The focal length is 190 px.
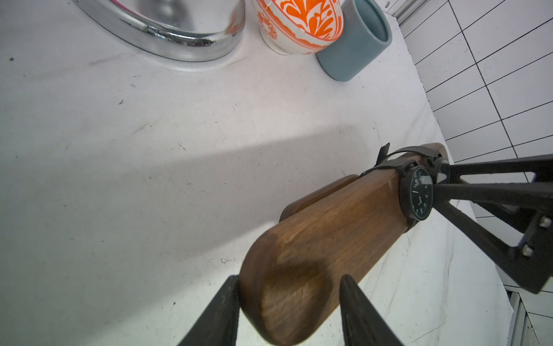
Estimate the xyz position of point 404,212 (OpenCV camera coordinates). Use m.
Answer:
(0.089, 0.027, 0.146)

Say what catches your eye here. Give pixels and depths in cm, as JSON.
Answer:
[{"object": "watch", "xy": [417, 194], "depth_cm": 14.7}]

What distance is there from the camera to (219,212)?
0.16m

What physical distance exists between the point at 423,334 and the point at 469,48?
1.900ft

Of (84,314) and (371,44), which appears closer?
(84,314)

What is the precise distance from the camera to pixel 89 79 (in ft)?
0.43

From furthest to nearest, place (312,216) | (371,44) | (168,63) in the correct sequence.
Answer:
(371,44), (168,63), (312,216)

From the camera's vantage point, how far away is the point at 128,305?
0.380 ft

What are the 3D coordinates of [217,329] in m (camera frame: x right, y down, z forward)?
(-0.024, 0.050, 0.067)

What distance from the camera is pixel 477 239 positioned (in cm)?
14.4

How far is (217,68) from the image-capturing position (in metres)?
0.19

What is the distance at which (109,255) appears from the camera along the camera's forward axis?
4.60 inches

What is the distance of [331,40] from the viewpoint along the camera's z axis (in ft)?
0.68

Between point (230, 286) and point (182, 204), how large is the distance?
8.4cm

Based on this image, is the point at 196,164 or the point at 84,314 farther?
the point at 196,164

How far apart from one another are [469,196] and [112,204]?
0.25 m

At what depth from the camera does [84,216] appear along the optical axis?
0.378ft

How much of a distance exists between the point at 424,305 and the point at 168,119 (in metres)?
0.37
